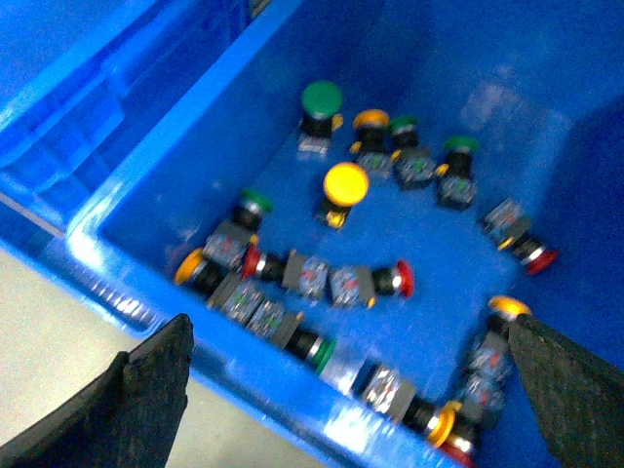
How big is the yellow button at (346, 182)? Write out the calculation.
True size ≈ 4.0 cm
Endpoints: (346, 162), (346, 206)
Apparent size = 206 − 162 = 44 px
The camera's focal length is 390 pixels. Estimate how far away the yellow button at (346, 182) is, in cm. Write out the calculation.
Depth = focal length × true size / apparent size = 390 × 4.0 / 44 = 35.5 cm
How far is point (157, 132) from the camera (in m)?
0.206
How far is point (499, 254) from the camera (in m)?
0.390
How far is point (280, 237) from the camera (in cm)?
36.4
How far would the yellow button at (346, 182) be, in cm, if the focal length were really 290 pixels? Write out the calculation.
Depth = focal length × true size / apparent size = 290 × 4.0 / 44 = 26.4 cm
